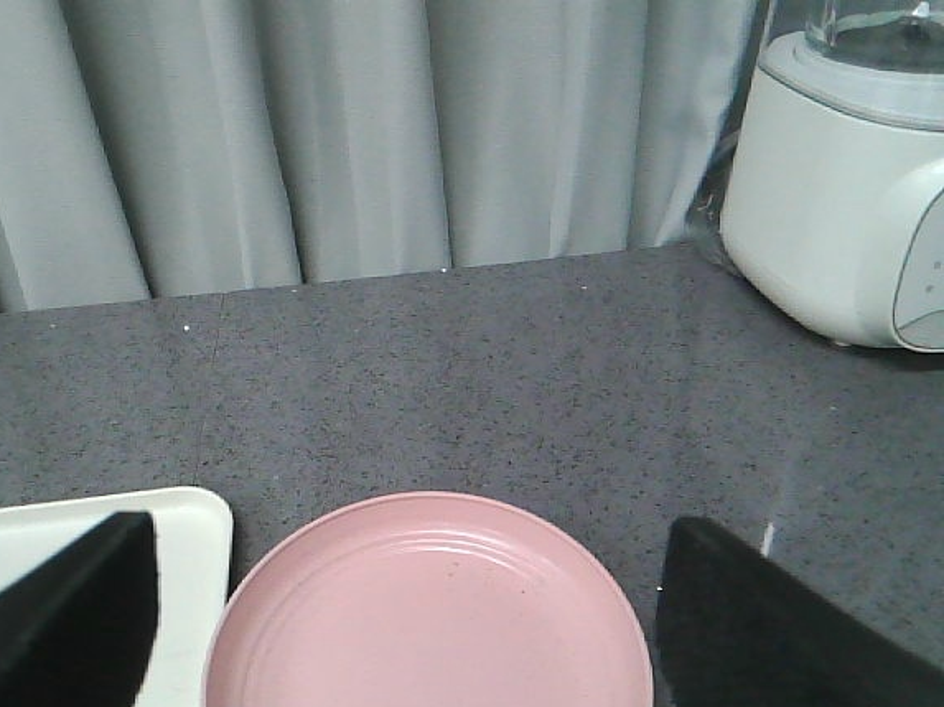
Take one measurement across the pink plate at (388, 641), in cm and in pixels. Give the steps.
True size ~ 19.6 cm
Edge pixels: (213, 641), (643, 641)
Apparent size = 643 - 213 = 430 px
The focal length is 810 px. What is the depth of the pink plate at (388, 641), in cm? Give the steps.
Distance = focal length * true size / apparent size = 810 * 19.6 / 430 = 36.9 cm
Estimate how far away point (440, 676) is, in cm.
38.5
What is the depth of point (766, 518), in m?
0.460
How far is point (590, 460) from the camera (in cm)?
50.6
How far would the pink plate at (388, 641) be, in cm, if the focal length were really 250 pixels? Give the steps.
Distance = focal length * true size / apparent size = 250 * 19.6 / 430 = 11.4 cm
